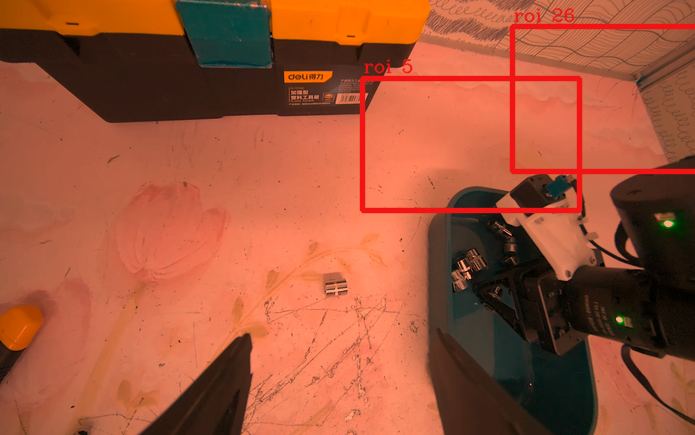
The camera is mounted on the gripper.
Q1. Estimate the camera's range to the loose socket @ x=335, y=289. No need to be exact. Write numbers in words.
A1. Two hundred seventy-seven millimetres.

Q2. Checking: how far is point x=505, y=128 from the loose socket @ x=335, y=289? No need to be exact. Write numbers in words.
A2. Three hundred eighty-eight millimetres.

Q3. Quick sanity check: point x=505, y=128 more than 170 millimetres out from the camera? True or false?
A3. True.

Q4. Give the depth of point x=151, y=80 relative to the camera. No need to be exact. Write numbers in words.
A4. Two hundred forty millimetres.

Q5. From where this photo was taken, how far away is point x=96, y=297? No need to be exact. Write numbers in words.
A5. Two hundred forty-four millimetres.

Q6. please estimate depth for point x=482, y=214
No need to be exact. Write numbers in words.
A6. Three hundred forty millimetres.

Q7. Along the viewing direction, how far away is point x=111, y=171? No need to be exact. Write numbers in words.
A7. Two hundred seventy-eight millimetres.

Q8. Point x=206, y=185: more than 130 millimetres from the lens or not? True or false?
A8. True.

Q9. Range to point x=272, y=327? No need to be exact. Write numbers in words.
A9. Two hundred sixty-eight millimetres.

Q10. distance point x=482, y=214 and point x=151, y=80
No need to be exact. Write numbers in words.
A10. Four hundred sixteen millimetres.

